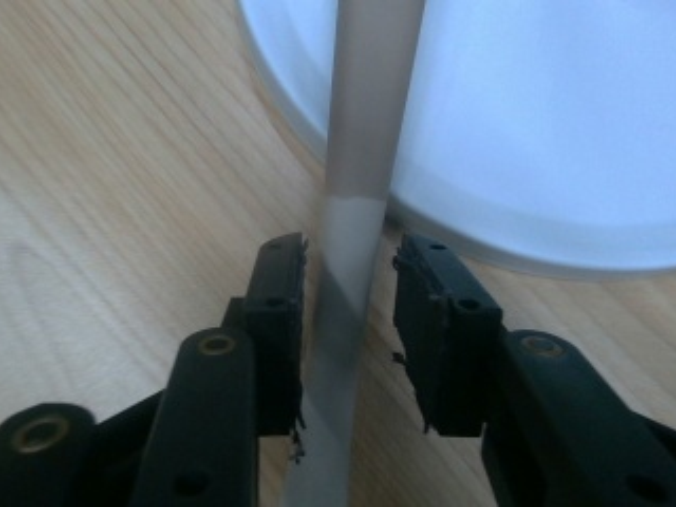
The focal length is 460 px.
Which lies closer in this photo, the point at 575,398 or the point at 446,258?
the point at 575,398

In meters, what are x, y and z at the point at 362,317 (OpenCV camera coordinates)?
(0.005, 0.013, 0.097)

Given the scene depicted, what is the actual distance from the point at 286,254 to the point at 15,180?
0.284 ft

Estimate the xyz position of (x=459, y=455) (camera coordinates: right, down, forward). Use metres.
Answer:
(0.031, 0.052, 0.120)

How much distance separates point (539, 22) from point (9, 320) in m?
0.174

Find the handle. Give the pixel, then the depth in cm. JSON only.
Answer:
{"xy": [345, 286], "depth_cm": 9.4}

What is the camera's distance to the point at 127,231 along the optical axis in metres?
0.121

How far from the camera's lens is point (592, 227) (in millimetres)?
131

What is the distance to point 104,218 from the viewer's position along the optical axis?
4.77 inches

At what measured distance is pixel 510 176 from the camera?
13.2cm

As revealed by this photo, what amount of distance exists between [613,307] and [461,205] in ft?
0.177

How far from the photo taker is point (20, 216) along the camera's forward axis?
118 mm

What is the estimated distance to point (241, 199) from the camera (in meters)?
0.128

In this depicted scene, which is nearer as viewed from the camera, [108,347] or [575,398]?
[575,398]

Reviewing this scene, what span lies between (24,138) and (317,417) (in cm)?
11.1

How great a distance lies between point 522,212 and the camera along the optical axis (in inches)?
5.09

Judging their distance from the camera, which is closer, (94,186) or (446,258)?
(446,258)

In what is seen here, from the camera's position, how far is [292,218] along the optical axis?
0.423 ft
